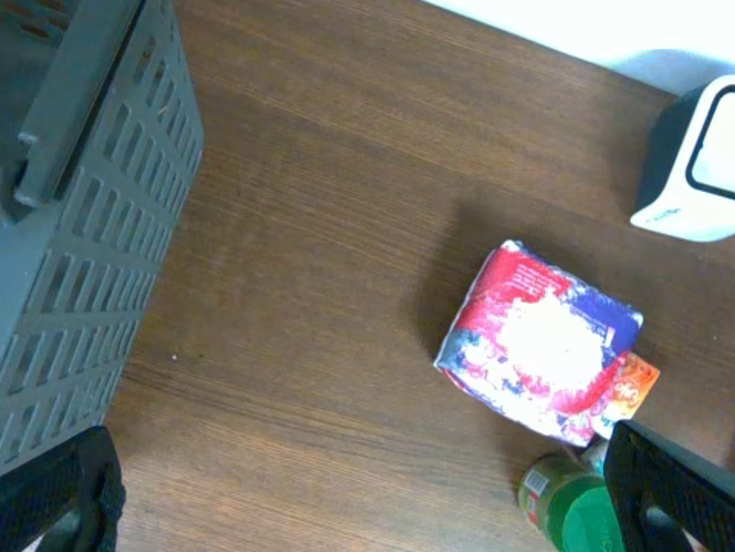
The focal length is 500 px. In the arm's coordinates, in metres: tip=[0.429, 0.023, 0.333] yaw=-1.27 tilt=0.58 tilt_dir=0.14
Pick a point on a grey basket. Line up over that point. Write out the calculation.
Grey basket: pixel (39, 137)
Spot straight below the gripper: (325, 359)
Gap right in the picture ≈ -0.104 m
Gap up in the picture ≈ 0.088 m
Picture right, in the arm's axes = (cos(yaw), sin(yaw)) = (cos(-1.27), sin(-1.27)) = (0.296, -0.955)
Picture up, in the arm's axes = (-sin(yaw), cos(yaw)) = (0.955, 0.296)
Move = gap right × picture right + gap up × picture up = -0.104 × (0.296, -0.955) + 0.088 × (0.955, 0.296) = (0.053, 0.125) m
Goal = tip + move = (0.429, 0.023) + (0.053, 0.125) = (0.482, 0.148) m
Distance to move = √(0.053² + 0.125²) = 0.136 m
Lined up before moving (within 0.02 m)? 0.136 ≥ 0.02, so no
